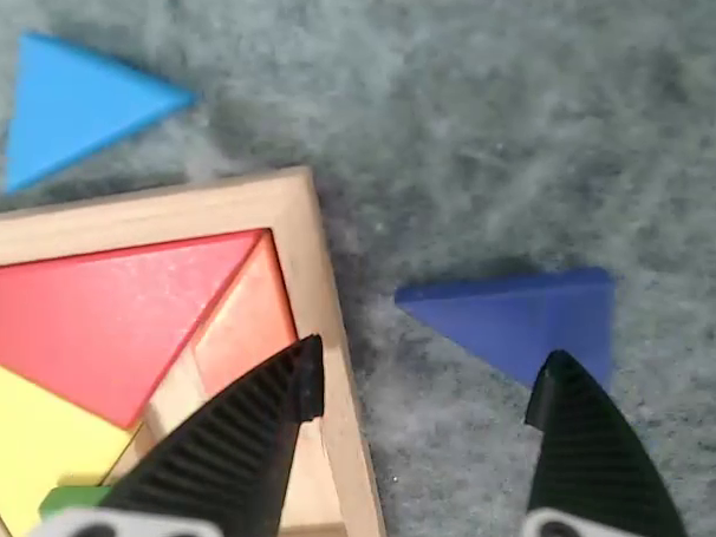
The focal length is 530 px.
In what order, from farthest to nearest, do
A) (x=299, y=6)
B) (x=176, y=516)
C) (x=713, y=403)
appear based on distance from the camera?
(x=713, y=403), (x=299, y=6), (x=176, y=516)

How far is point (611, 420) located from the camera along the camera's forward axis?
9.5 centimetres

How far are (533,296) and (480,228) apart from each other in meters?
0.020

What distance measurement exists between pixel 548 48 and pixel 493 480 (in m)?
0.116

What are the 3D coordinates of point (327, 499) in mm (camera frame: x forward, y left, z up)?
(160, 9, -69)

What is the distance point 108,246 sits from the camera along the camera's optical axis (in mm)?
122

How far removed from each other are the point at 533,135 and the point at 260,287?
6.9 cm

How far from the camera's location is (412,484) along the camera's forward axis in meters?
0.157

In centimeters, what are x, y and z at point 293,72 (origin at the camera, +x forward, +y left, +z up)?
(11.2, 1.3, 4.1)

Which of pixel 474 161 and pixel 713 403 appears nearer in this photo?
pixel 474 161

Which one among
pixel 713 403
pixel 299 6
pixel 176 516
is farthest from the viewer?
pixel 713 403

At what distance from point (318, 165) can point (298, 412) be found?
0.054m

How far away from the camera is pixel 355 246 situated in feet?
0.416

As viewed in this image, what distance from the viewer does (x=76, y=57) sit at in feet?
0.348

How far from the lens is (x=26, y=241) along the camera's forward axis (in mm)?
122

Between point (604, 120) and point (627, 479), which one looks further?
point (604, 120)

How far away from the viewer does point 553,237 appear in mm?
123

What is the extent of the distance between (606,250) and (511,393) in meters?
0.045

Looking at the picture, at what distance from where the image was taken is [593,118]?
11.2 cm

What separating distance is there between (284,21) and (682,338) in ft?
0.394

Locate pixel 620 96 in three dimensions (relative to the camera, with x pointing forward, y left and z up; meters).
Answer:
(0.110, -0.055, 0.036)

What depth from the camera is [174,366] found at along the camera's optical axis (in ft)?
0.455

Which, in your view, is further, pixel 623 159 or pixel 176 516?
pixel 623 159
